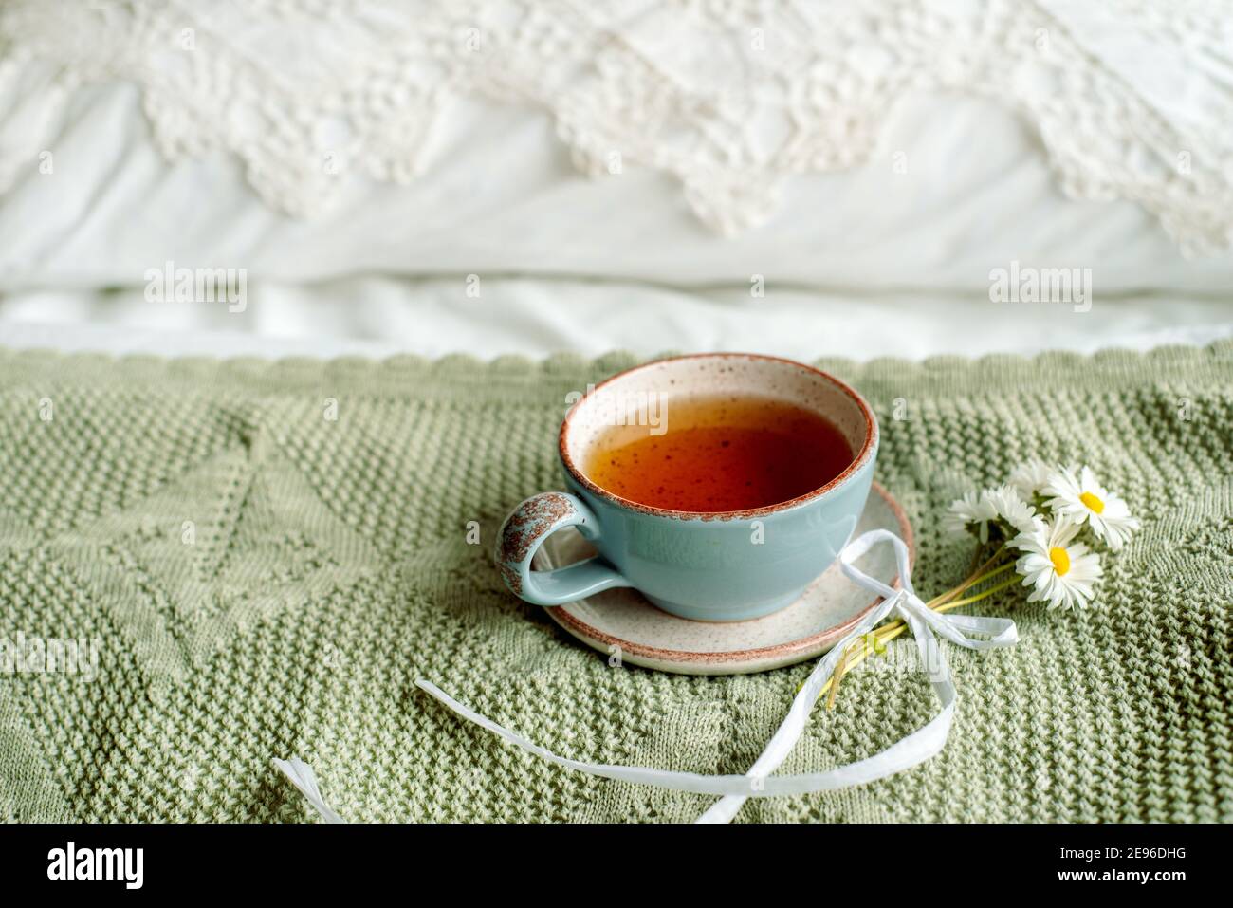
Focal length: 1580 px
<question>How far away from the viewer does the blue ceramic teacup sit (centimetres)?</question>
<answer>53.6</answer>
<question>Compute the real length of the blue ceramic teacup. [centimetres]</question>
<answer>13.8</answer>
